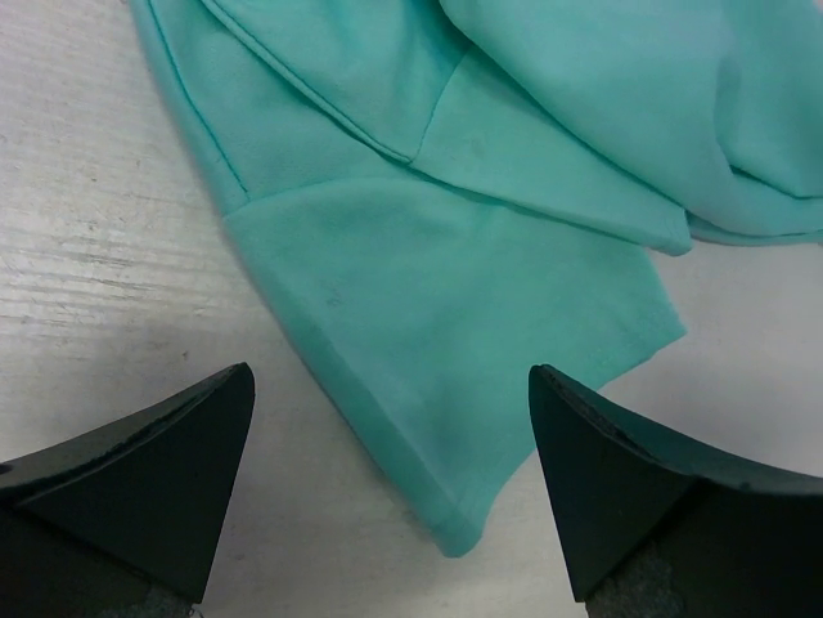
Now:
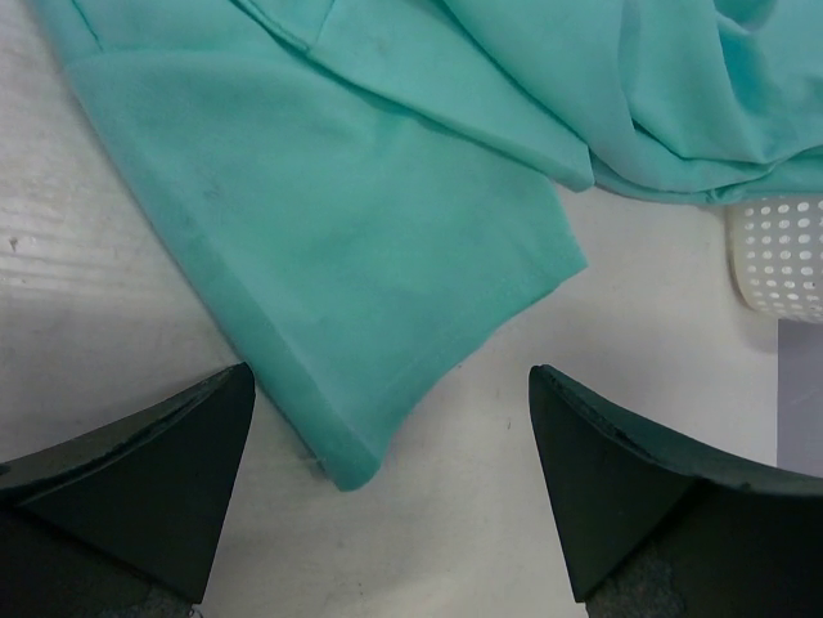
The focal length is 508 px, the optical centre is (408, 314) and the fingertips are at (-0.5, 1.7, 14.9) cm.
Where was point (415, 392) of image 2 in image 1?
[513, 461]
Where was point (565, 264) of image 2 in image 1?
[662, 332]
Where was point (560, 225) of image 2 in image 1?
[655, 294]
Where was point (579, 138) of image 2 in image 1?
[674, 202]
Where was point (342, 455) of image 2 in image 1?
[447, 526]
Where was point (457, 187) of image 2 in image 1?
[550, 265]
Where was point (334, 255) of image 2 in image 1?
[437, 341]
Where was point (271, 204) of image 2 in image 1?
[382, 303]
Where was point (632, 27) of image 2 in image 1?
[729, 84]
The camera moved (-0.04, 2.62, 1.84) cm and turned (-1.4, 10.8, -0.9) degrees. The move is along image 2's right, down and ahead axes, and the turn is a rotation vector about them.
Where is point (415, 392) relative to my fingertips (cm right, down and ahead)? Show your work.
Same point in image 1: (513, 461)
Lens distortion: small
Without the rotation = (513, 461) rotated by (1.4, -10.8, 0.9) degrees = (413, 446)
Parallax in y = 446 - 392 = 54 px
Pixels from centre = 446 - 314 = 132 px
Depth = (focal length * move down - pixels from centre * move ahead) / parallax = (508 * 2.62 - 132 * 1.84) / 54 = (1330.96 - 242.88) / 54 = 1088.08 / 54 = 20.1 cm
Right of the camera = (x - centre x) * depth / focal length = (415 - 408) * 20.1 / 508 = 0.3 cm
Down from the camera = (y - centre y) * depth / focal length = (392 - 314) * 20.1 / 508 = 3.1 cm
Offset = (right, down, depth) - fingertips = (0.3, 3.1, 20.1) - (-0.5, 1.7, 14.9) = (0.8, 1.4, 5.2) cm
Between the fingers? no
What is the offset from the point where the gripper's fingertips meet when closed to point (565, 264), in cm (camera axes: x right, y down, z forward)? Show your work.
Same point in image 1: (662, 332)
Lens distortion: small
Without the rotation = (662, 332) rotated by (1.4, -10.8, 0.9) degrees = (551, 322)
Parallax in y = 322 - 264 = 58 px
Pixels from centre = 322 - 314 = 8 px
Depth = (focal length * move down - pixels from centre * move ahead) / parallax = (508 * 2.62 - 8 * 1.84) / 58 = (1330.96 - 14.72) / 58 = 1316.24 / 58 = 22.7 cm
Right of the camera = (x - centre x) * depth / focal length = (565 - 408) * 22.7 / 508 = 7.0 cm
Down from the camera = (y - centre y) * depth / focal length = (264 - 314) * 22.7 / 508 = -2.2 cm
Offset = (right, down, depth) - fingertips = (7.0, -2.2, 22.7) - (-0.5, 1.7, 14.9) = (7.5, -3.9, 7.8) cm
Between the fingers? no
